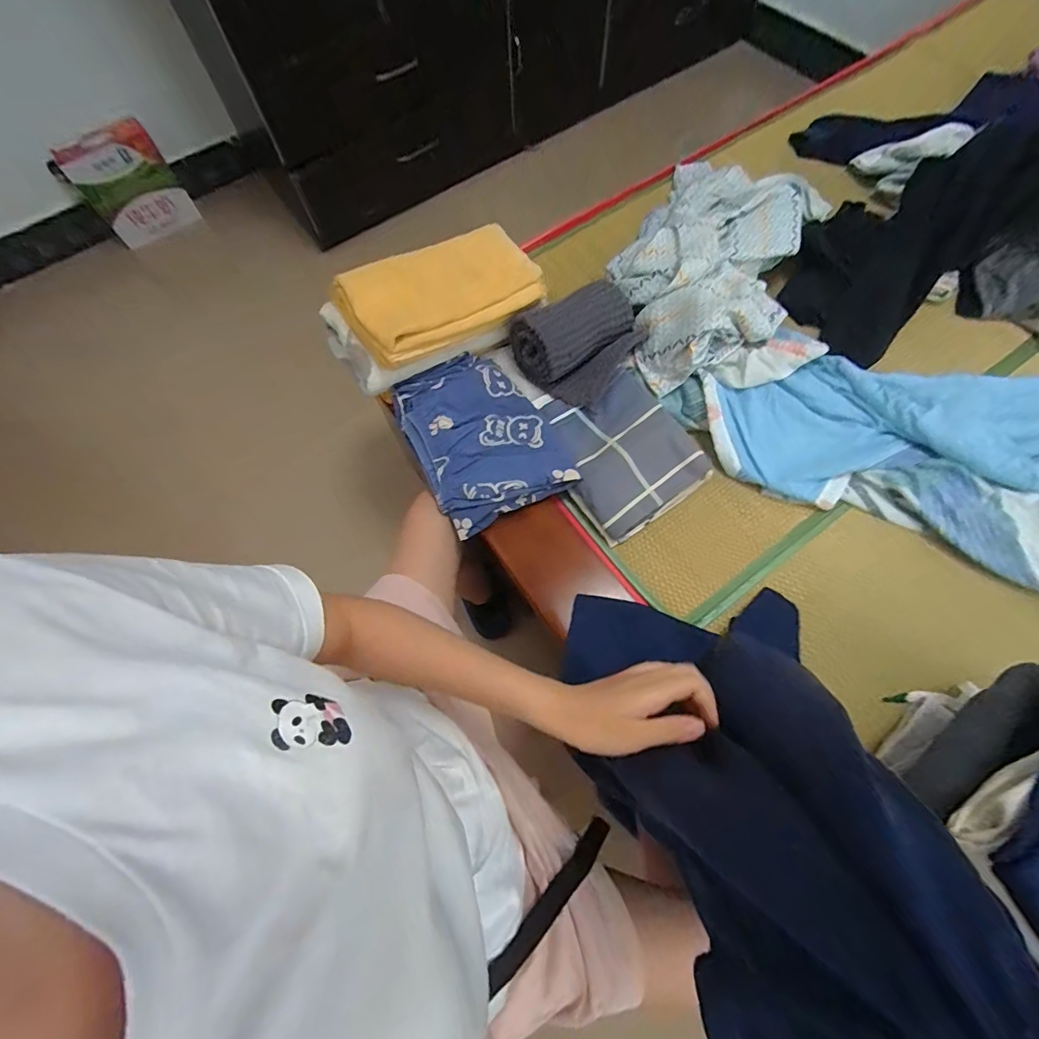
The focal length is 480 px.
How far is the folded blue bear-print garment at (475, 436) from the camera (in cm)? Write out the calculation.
Opposite edges: (445, 362), (520, 509)
True size ≈ 25.7 cm
Size in pixels = √((520 - 445)² + (509 - 362)²) = 165 px
Depth = focal length · true size / size in pixels = 480 · 25.7 / 165 = 74.8 cm
